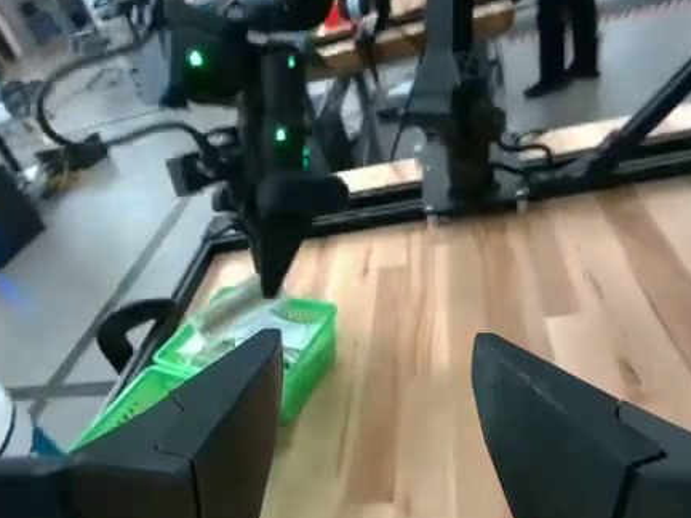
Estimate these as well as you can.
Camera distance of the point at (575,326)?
45.6 cm
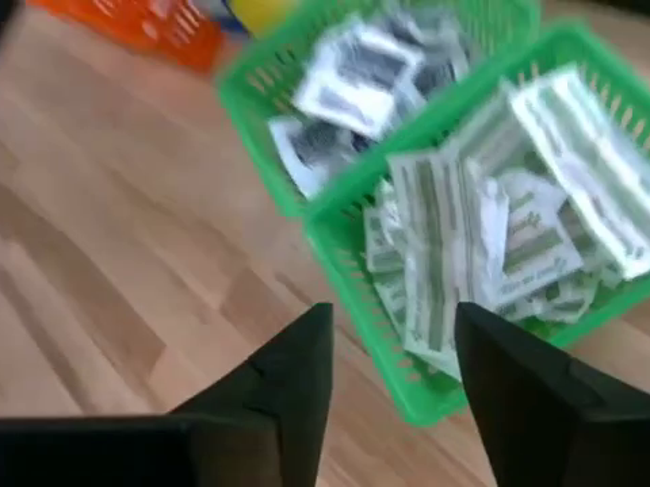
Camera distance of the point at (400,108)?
21.9 cm
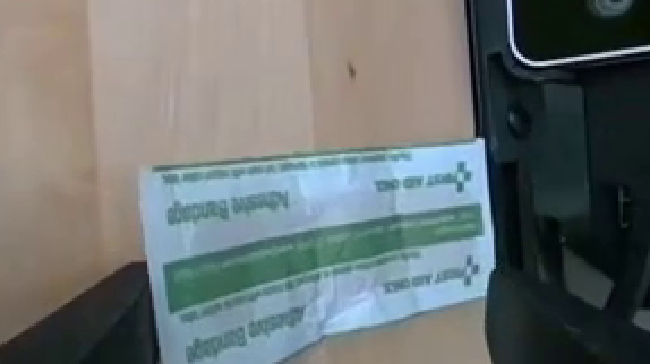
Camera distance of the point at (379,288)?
13.8 cm
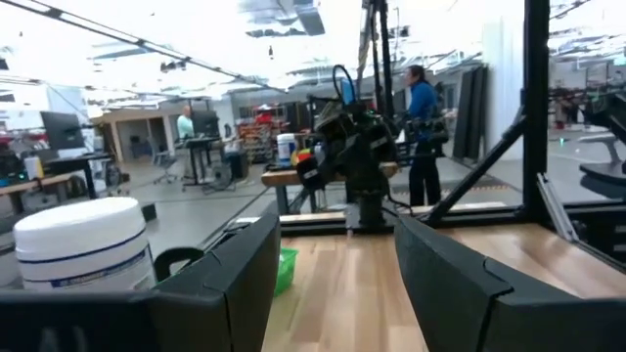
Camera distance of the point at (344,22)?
486.0 cm
